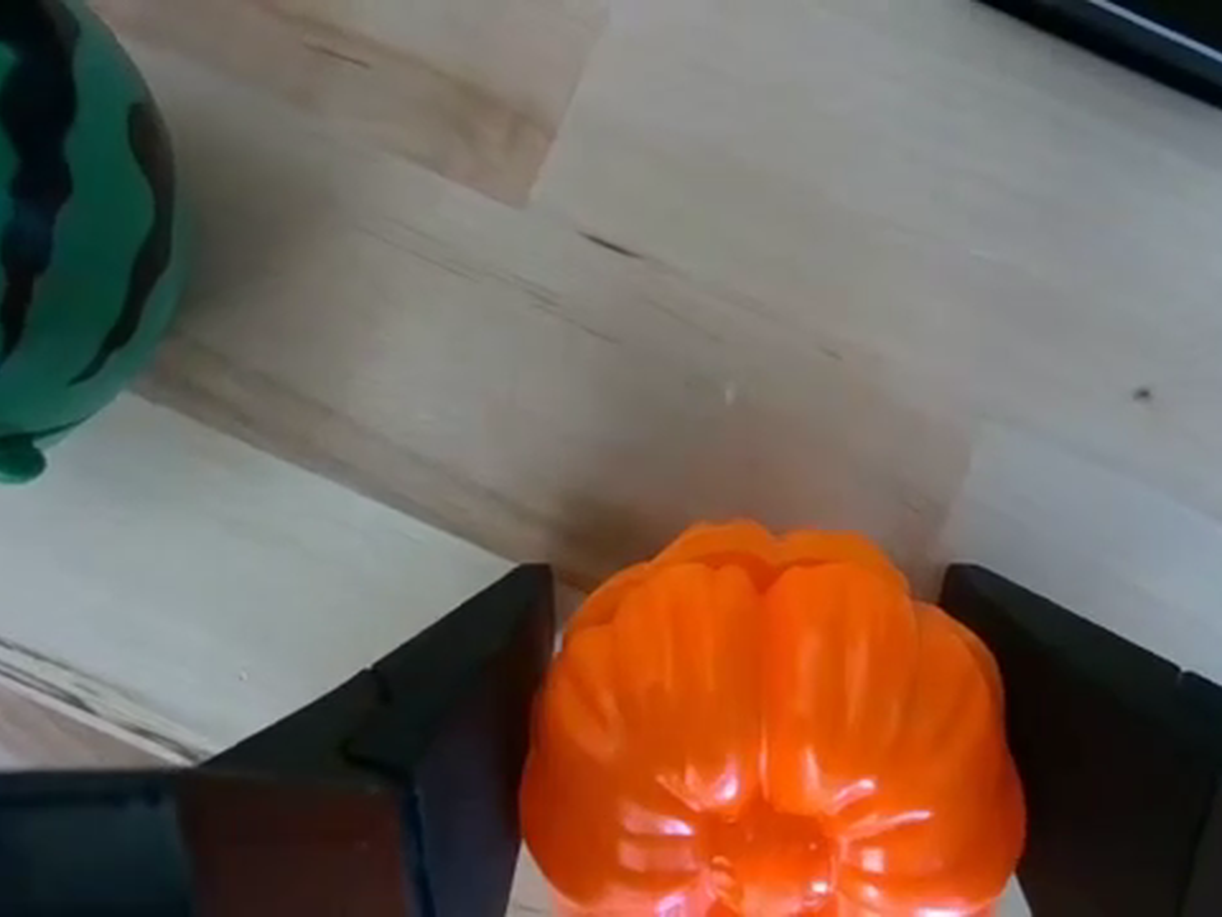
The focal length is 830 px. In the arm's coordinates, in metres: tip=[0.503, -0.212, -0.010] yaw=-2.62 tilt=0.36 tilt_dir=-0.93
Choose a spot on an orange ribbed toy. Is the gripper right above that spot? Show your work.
Orange ribbed toy: pixel (772, 778)
Where the gripper would land: (767, 610)
Offset right in the picture ≈ -0.001 m
Offset up in the picture ≈ -0.009 m
Picture right, in the arm's axes = (cos(yaw), sin(yaw)) = (cos(-2.62), sin(-2.62)) = (-0.867, -0.498)
Picture up, in the arm's axes = (-sin(yaw), cos(yaw)) = (0.498, -0.867)
Move = offset right × picture right + offset up × picture up = -0.001 × (-0.867, -0.498) + (-0.009) × (0.498, -0.867) = (-0.004, 0.008) m
Target = tip + move = (0.503, -0.212) + (-0.004, 0.008) = (0.499, -0.204) m
Distance to move = √((-0.004)² + 0.008²) = 0.009 m
Lined up (within 0.02 m)? 0.009 < 0.02, so yes
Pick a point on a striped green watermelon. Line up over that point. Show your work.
Striped green watermelon: pixel (26, 207)
Where the gripper would land: (767, 610)
Offset right in the picture ≈ -0.066 m
Offset up in the picture ≈ 0.041 m
Picture right, in the arm's axes = (cos(yaw), sin(yaw)) = (cos(-2.62), sin(-2.62)) = (-0.867, -0.498)
Picture up, in the arm's axes = (-sin(yaw), cos(yaw)) = (0.498, -0.867)
Move = offset right × picture right + offset up × picture up = -0.066 × (-0.867, -0.498) + 0.041 × (0.498, -0.867) = (0.078, -0.003) m
Target = tip + move = (0.503, -0.212) + (0.078, -0.003) = (0.581, -0.215) m
Distance to move = √(0.078² + (-0.003)²) = 0.078 m
Lined up before moving (within 0.02 m)? 0.078 ≥ 0.02, so no
